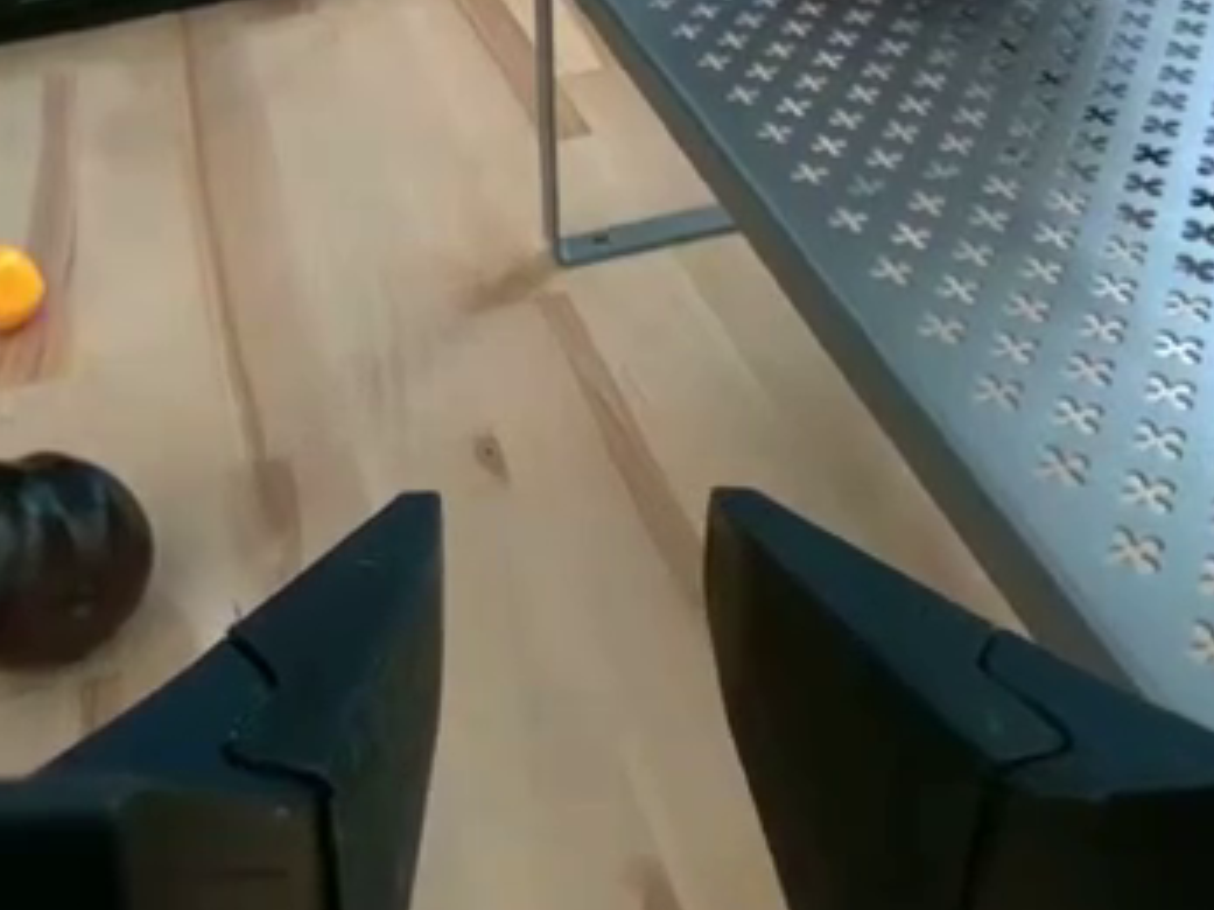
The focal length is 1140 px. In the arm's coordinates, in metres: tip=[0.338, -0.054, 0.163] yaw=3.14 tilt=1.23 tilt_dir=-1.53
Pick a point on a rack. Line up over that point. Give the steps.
Rack: pixel (1198, 260)
Where the gripper would land: below the image
Offset right in the image ≈ 0.110 m
Offset up in the image ≈ 0.090 m
Image right, in the arm's axes = (cos(yaw), sin(yaw)) = (cos(3.14), sin(3.14)) = (-1.000, 0.002)
Image up, in the arm's axes = (-sin(yaw), cos(yaw)) = (-0.002, -1.000)
Move = offset right × image right + offset up × image up = 0.110 × (-1.000, 0.002) + 0.090 × (-0.002, -1.000) = (-0.110, -0.090) m
New position = tip + move = (0.338, -0.054) + (-0.110, -0.090) = (0.228, -0.144) m
Length of the move = √((-0.110)² + (-0.090)²) = 0.142 m
Lined up before moving (within 0.02 m)? 0.142 ≥ 0.02, so no
